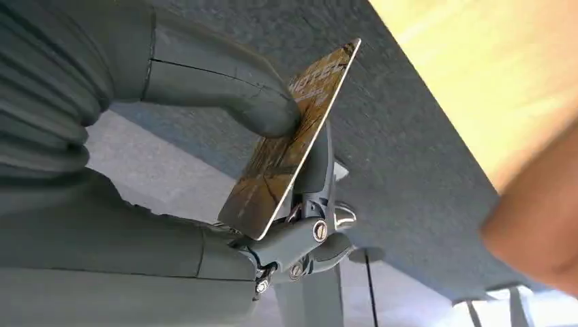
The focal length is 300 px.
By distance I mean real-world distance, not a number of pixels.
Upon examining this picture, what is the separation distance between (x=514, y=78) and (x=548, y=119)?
7.8 centimetres

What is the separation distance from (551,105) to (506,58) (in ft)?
0.28

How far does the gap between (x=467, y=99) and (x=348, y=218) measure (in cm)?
174.9

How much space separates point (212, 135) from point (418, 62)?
133.3 centimetres

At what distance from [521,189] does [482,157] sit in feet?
0.28

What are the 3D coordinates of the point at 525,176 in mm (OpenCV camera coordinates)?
(294, 14, 364)

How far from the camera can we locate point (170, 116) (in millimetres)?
1389

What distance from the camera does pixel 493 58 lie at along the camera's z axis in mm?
250

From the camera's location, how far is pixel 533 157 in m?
0.34

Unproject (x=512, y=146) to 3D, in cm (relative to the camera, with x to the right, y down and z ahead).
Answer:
(25.2, -2.1, 33.0)

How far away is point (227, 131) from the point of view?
146.9cm

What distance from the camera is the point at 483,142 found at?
32.6 centimetres

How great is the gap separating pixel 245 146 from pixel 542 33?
138.9cm

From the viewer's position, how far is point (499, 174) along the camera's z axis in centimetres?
37.0

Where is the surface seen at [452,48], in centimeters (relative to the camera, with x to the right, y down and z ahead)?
(13.6, -9.7, 24.3)

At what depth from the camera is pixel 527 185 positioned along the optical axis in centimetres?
36.5

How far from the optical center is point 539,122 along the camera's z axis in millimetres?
301

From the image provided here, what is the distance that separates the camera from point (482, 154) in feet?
1.12
